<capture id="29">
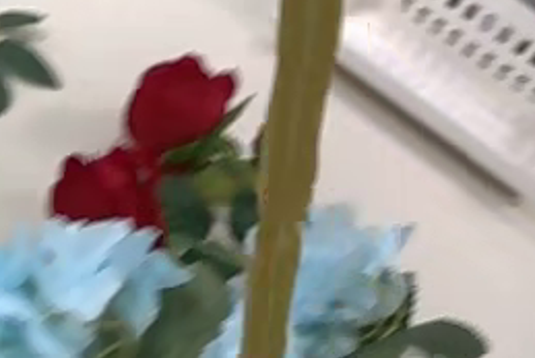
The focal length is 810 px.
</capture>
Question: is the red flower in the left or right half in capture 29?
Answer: left

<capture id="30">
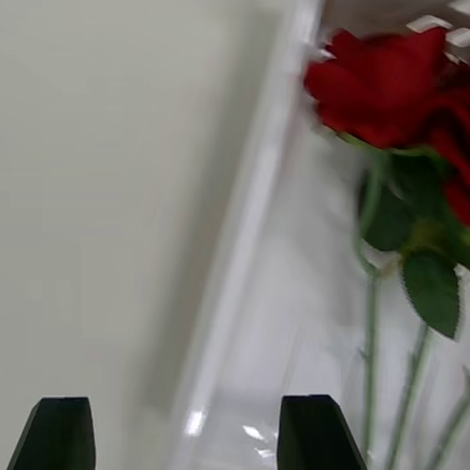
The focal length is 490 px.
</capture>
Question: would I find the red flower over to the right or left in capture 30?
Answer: right

